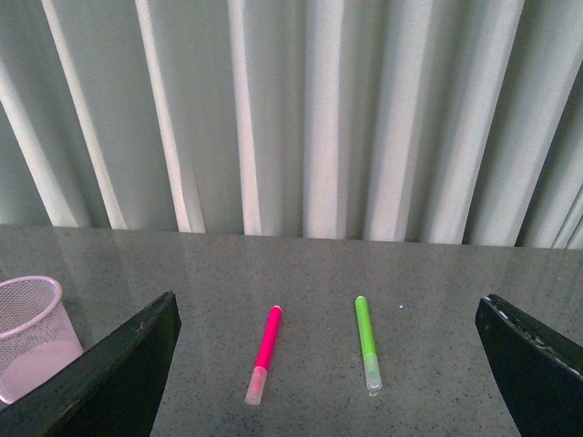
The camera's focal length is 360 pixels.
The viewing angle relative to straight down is 62 degrees.
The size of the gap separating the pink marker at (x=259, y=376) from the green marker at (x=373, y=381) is 9.6 centimetres.
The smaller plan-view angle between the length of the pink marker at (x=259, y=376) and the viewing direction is 10 degrees.
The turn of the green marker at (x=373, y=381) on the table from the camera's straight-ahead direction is 2 degrees.
